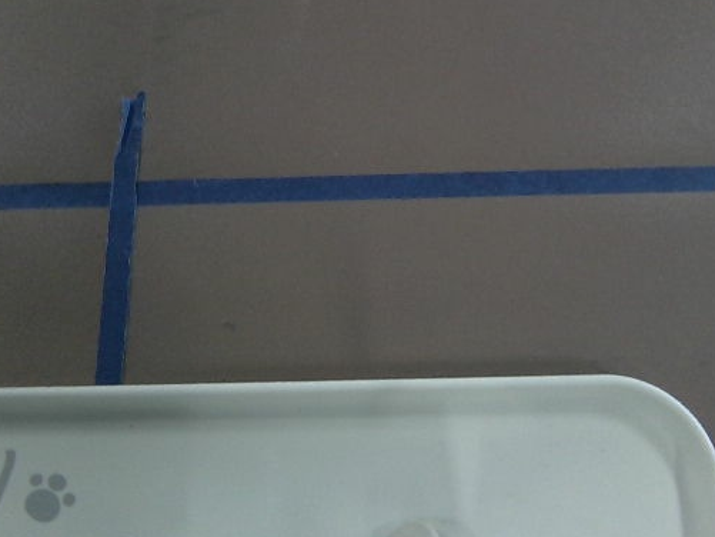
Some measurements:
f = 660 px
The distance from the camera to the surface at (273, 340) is 23.3 centimeters.
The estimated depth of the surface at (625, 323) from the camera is 22.5 centimeters.
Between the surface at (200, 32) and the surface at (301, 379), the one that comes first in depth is the surface at (301, 379).
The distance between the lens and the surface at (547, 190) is 24.0 centimeters.
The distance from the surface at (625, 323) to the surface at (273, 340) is 12.3 centimeters.
